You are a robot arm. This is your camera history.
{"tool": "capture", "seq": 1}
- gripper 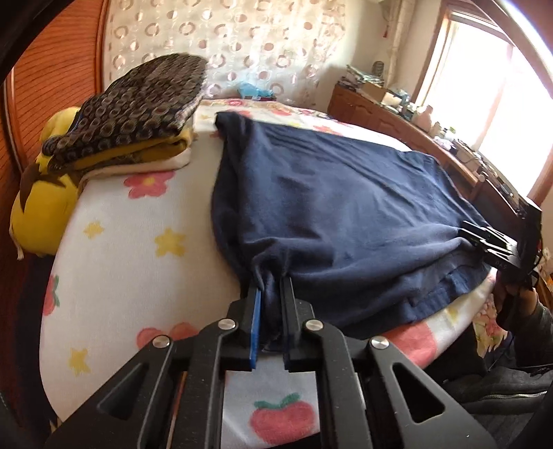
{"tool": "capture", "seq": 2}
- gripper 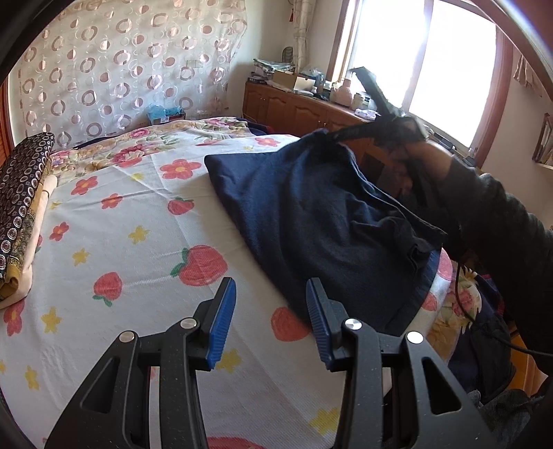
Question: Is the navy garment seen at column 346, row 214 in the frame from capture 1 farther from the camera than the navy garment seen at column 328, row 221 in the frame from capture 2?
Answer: no

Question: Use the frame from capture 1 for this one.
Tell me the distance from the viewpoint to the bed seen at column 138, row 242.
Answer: 133 millimeters

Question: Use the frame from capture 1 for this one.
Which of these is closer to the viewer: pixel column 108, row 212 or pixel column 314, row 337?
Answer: pixel column 314, row 337

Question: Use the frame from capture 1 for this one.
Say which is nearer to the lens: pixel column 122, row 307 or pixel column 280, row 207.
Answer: pixel column 122, row 307

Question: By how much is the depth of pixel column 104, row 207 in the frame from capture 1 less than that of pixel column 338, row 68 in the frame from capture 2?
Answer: 1263 millimeters

